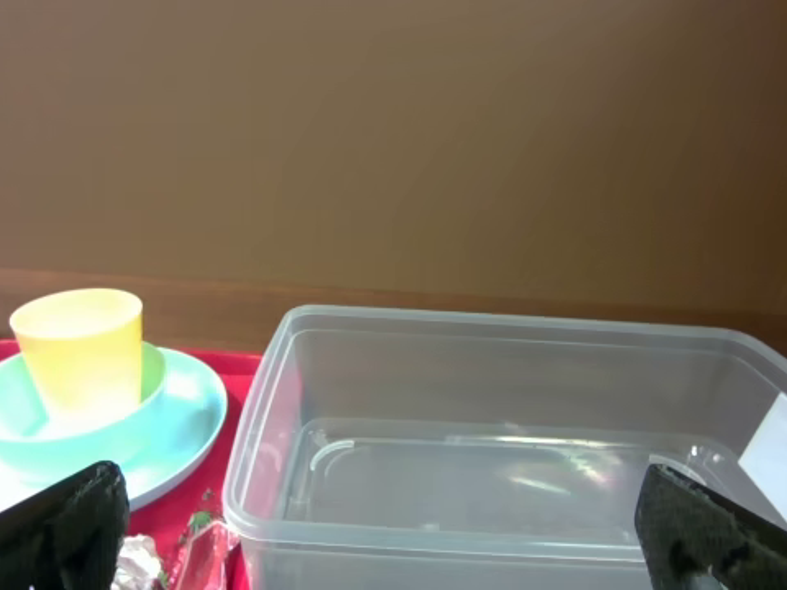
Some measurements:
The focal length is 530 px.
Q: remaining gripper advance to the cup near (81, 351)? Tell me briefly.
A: About 202 mm along the axis.
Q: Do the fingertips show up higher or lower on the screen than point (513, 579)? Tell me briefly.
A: In the photo, the fingertips appear higher than point (513, 579).
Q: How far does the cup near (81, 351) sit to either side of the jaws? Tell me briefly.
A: Looks like 182 mm to the left.
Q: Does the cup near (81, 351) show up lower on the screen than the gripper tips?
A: No.
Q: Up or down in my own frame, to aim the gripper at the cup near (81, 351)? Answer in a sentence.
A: Shift down.
